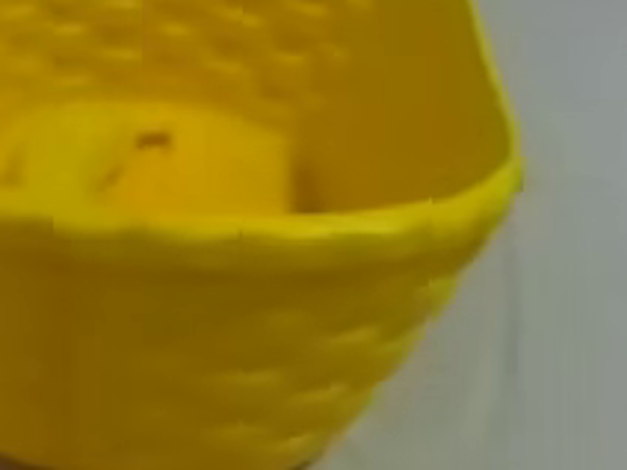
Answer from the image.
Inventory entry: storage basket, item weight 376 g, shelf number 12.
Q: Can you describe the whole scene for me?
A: The view is a blurry close-up, mostly filled by a container with a bumpy, woven-looking texture. Something with a small dark mark on it sits inside, and the background is plain and pale grey.
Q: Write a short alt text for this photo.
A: A blurry close-up of a yellow basket with a yellow object inside, against a pale grey surface.
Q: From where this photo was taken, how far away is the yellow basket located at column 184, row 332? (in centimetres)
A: around 28.3 centimeters
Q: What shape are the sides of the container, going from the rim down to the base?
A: Tapered, narrower at the bottom
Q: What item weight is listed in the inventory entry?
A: 376 g
